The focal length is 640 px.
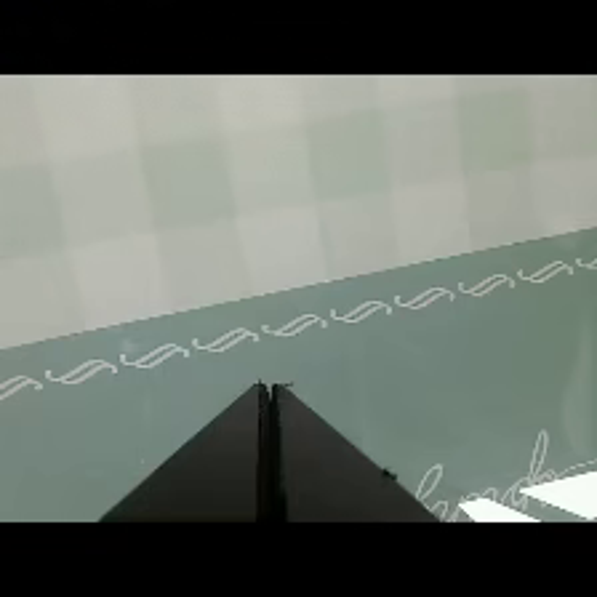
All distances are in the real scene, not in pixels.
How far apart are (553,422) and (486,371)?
52 mm

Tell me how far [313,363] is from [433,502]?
0.104m

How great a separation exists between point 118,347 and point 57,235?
5.8cm

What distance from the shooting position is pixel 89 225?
0.286 m

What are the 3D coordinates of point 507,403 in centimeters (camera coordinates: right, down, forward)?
(12.3, 5.1, 34.4)

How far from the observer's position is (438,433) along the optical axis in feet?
1.109

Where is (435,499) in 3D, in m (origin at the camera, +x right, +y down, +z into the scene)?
(0.085, 0.103, 0.344)

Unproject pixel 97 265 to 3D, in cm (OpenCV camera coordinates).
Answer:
(-8.2, -2.0, 29.0)

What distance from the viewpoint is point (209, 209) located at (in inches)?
11.64

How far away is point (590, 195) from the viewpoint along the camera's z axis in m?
0.334

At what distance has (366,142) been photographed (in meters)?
0.306

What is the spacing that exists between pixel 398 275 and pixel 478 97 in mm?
95

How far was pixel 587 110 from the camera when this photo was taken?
1.068 feet

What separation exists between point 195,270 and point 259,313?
0.121 ft

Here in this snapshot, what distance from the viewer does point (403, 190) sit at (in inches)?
12.33

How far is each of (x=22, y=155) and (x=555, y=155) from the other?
0.257 m

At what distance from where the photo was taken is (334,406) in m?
0.324

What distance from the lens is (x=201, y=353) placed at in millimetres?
306
